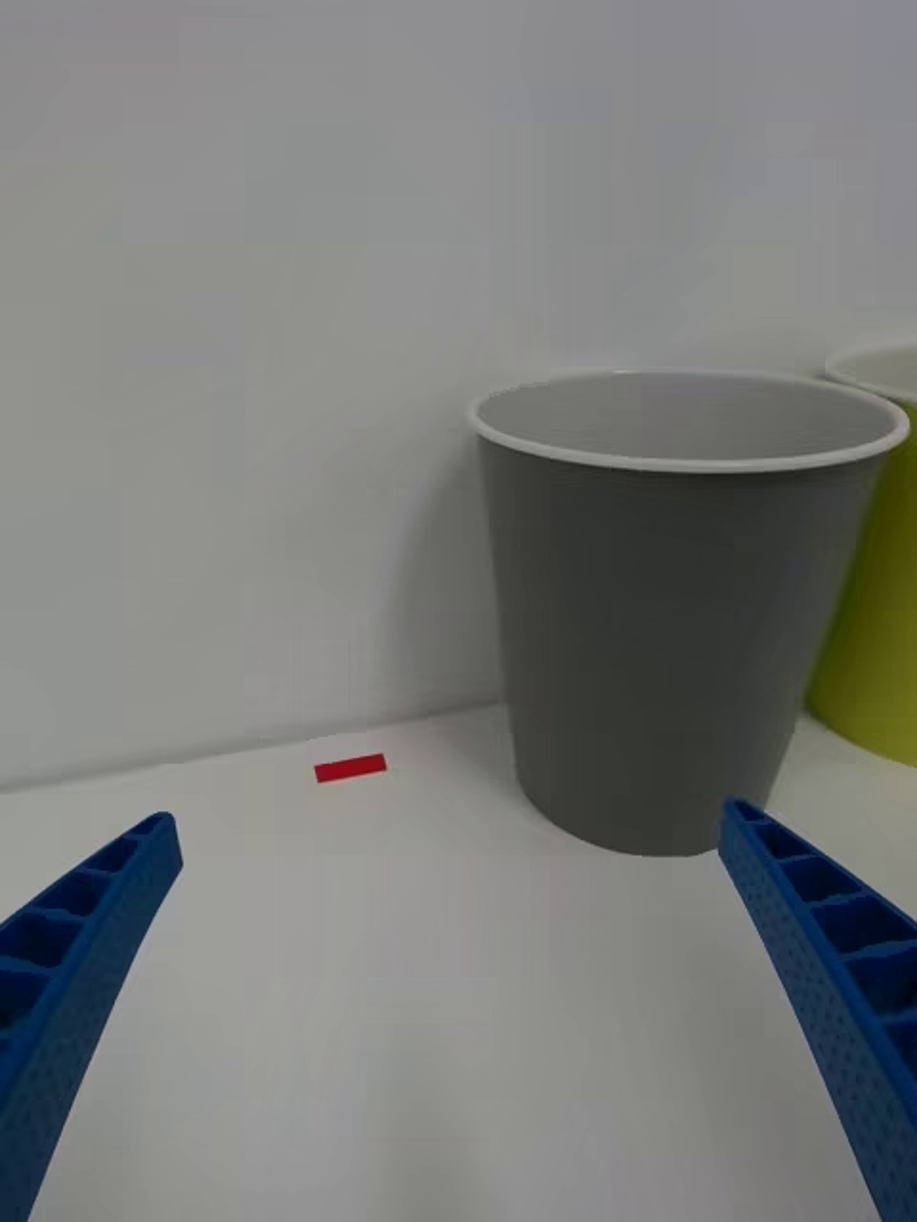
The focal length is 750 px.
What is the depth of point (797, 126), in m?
0.436
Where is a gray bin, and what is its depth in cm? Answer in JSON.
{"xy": [667, 596], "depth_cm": 33.0}
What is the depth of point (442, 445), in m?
0.461
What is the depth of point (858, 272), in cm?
48.2
